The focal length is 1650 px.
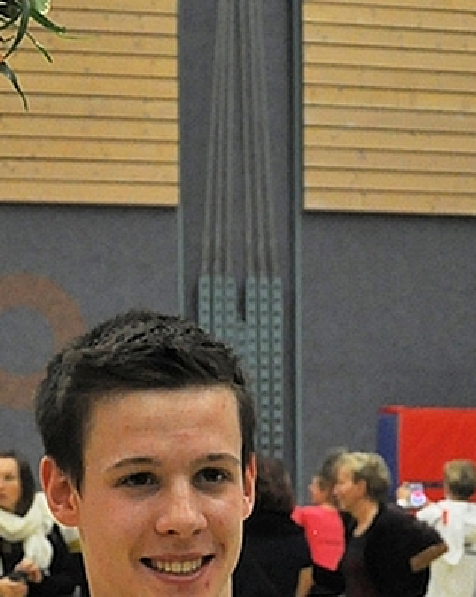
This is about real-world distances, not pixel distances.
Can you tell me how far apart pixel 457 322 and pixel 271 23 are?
2858 mm

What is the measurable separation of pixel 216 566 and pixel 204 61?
11.7 metres

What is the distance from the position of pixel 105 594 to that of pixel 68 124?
36.4 feet

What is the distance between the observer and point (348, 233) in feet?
44.0

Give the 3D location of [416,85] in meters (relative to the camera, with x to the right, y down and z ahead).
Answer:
(1.44, -1.72, 13.62)

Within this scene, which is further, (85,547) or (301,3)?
(301,3)

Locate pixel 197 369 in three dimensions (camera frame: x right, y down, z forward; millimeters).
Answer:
(-47, 82, 1893)

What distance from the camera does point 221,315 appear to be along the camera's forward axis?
1304cm

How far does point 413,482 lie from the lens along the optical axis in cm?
1249

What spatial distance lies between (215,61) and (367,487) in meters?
6.48

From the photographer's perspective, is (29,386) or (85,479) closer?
(85,479)

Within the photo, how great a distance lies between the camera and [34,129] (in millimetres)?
12681

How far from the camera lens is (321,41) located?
1335 cm

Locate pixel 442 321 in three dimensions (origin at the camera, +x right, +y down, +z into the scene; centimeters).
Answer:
(167, 19, 1363)

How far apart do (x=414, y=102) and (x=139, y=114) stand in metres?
2.30

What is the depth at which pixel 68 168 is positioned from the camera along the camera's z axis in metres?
12.8

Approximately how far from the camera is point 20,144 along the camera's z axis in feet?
41.6

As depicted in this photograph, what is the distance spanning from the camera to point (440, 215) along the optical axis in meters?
13.7

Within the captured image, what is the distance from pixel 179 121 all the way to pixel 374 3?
1883 millimetres

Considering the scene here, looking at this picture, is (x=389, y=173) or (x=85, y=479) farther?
(x=389, y=173)

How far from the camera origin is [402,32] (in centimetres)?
1357
